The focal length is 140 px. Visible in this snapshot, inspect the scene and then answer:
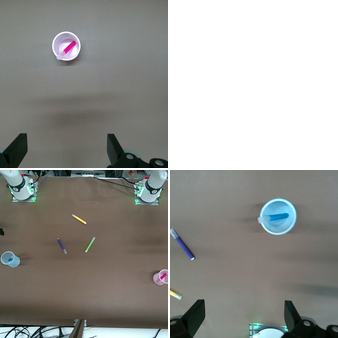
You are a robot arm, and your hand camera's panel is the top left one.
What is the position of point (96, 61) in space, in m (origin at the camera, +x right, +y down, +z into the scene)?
(0.049, -0.088, 0.529)

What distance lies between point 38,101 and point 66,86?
0.431 feet

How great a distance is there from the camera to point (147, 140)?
582 mm

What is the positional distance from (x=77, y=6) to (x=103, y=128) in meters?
0.49

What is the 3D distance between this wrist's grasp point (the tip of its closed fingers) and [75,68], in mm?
387

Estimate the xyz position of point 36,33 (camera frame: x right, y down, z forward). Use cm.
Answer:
(-17.9, -19.1, 50.4)

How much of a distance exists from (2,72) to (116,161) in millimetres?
546

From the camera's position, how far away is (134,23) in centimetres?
51.9

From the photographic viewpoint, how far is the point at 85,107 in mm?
550

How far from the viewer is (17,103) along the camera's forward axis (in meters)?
0.53

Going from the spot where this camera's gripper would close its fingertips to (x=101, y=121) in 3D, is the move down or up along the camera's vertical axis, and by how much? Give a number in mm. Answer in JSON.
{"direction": "down", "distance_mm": 92}

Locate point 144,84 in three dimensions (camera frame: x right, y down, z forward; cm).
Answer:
(23.9, 0.1, 55.1)

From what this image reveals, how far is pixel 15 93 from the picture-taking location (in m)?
0.53

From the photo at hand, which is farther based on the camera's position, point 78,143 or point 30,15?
point 78,143

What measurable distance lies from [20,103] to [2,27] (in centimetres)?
29.7

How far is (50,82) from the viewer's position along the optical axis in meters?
0.53

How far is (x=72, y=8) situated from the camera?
0.50 meters

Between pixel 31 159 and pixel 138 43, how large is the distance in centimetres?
64.7

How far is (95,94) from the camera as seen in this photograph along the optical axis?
0.55 m

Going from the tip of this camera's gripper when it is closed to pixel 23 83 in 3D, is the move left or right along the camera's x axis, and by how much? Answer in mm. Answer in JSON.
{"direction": "left", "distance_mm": 220}

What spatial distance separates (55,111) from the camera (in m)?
0.55

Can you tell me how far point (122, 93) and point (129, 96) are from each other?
3.2cm

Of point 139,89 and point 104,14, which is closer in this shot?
point 104,14

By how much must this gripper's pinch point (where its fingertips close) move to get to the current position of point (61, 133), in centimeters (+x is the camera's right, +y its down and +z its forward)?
(-7.3, 14.3, 39.7)
